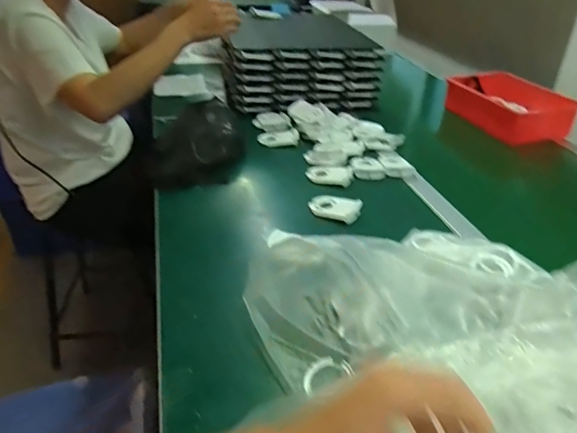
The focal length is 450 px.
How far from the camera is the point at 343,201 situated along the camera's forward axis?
0.746 meters

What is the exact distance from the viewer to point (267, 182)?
0.879 meters

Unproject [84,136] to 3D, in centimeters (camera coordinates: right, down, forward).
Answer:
(-49.0, -19.5, 113.4)

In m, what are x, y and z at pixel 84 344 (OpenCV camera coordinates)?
(-0.682, 0.431, 1.592)

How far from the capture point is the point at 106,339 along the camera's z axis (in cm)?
160.0

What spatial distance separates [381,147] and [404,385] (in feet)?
2.516

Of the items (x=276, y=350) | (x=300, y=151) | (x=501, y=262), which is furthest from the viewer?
(x=300, y=151)

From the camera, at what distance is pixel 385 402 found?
10.56 inches

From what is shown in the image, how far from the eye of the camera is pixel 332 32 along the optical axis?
147.0cm

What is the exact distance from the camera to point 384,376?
273 mm

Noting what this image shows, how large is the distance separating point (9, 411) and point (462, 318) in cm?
107.3

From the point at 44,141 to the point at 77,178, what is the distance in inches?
5.40

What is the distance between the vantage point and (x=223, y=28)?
0.952 m

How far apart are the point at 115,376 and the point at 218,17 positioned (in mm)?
896

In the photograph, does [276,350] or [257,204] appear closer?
[276,350]

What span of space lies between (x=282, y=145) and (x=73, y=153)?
0.540m

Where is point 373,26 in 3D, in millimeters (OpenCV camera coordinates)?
(329, -730, 1672)

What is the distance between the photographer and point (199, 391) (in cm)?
45.3

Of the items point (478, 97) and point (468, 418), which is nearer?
point (468, 418)

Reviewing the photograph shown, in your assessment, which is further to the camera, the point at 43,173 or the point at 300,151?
the point at 43,173

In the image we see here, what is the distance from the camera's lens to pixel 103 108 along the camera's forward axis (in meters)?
0.998

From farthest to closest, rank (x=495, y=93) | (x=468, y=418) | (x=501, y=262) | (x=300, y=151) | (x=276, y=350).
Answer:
(x=495, y=93) → (x=300, y=151) → (x=501, y=262) → (x=276, y=350) → (x=468, y=418)

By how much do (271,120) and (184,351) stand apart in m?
0.685
